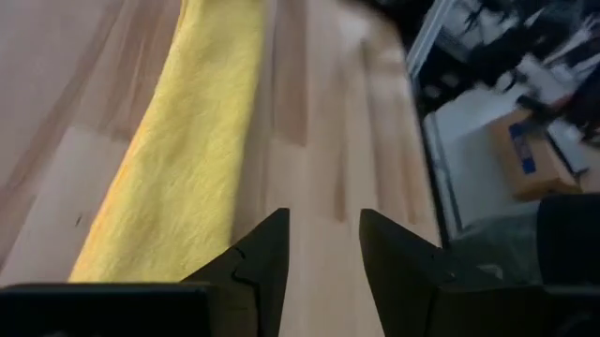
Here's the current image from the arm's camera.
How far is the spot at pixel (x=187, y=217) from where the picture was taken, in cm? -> Roughly 19.5 cm.
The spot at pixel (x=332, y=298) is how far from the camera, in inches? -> Roughly 9.5 in.
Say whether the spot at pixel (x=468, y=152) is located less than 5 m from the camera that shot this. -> yes
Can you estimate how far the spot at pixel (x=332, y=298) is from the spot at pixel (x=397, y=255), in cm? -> The distance is about 18.5 cm.
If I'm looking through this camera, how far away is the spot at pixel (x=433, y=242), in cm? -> 33.8 cm.
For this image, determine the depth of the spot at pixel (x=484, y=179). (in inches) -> Approximately 93.7 in.
